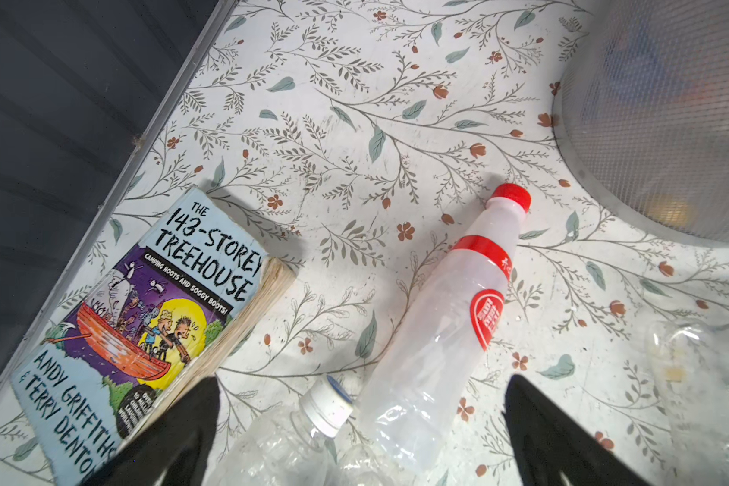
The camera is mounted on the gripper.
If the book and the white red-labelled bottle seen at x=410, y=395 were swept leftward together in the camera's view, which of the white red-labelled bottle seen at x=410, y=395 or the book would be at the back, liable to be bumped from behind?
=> the white red-labelled bottle
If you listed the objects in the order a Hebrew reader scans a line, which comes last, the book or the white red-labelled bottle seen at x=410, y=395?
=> the book
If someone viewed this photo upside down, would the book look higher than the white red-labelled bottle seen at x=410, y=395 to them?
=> no
